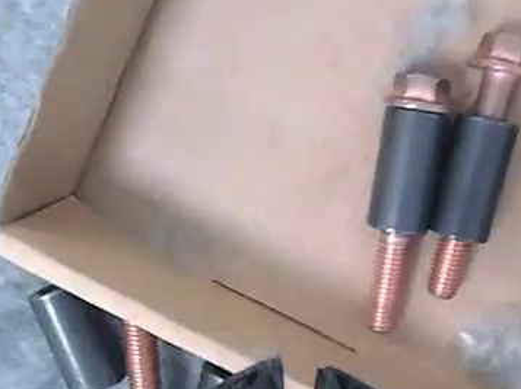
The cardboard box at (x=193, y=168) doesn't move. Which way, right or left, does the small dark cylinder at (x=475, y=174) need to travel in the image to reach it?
left
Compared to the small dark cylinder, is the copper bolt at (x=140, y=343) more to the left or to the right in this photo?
left
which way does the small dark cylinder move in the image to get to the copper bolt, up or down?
down
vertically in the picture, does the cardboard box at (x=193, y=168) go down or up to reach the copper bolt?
down
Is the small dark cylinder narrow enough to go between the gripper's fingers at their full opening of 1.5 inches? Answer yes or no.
yes
